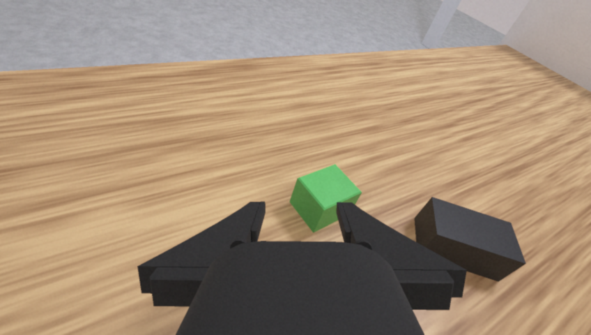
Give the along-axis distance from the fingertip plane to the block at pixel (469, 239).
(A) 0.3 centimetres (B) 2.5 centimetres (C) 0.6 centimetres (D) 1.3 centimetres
B
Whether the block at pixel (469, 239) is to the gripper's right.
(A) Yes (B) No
A
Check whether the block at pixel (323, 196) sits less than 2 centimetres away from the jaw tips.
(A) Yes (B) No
B
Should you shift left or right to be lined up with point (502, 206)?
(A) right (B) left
A
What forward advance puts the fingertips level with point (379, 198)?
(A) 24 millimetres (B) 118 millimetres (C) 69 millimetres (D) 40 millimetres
C
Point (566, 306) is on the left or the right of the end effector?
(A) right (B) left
A
